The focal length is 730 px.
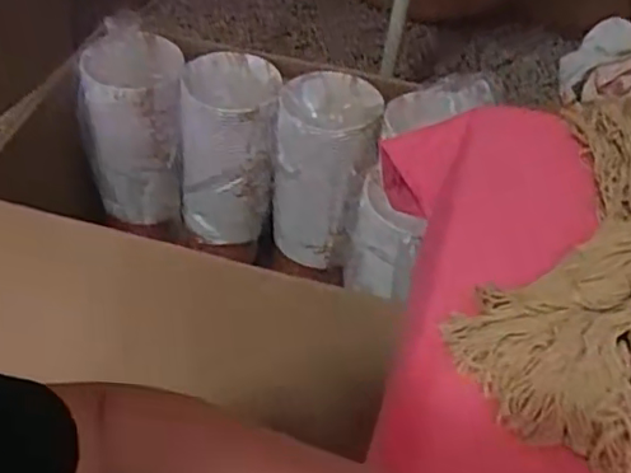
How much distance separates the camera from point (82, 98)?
1172mm

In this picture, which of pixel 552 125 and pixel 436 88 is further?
pixel 436 88

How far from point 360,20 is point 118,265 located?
1546mm

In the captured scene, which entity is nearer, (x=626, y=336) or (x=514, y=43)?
(x=626, y=336)

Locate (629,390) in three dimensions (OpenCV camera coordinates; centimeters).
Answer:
(17.5, 8.6, 41.7)

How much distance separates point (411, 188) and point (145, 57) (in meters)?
0.68

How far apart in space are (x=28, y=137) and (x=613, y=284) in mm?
1131

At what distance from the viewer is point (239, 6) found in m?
2.23

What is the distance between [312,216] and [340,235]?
62mm

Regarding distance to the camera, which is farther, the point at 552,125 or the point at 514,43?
the point at 514,43

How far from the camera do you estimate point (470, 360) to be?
0.45 meters

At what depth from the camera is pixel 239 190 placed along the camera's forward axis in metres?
1.27

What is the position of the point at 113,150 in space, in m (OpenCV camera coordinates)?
(-0.351, -0.149, 1.250)

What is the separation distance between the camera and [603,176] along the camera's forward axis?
1.880 ft

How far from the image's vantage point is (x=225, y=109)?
3.752ft

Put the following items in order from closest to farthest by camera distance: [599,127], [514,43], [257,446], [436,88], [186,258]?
[257,446]
[599,127]
[186,258]
[436,88]
[514,43]

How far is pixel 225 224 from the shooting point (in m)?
1.32

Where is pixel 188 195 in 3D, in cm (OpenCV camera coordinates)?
(-22.6, -7.4, 129.0)

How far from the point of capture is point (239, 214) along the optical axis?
4.268 feet

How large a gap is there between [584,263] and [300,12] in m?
1.89

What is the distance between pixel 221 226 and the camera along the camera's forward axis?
1.32 metres

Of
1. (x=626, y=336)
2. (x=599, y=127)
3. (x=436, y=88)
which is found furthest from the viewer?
(x=436, y=88)

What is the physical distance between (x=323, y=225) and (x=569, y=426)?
0.89m
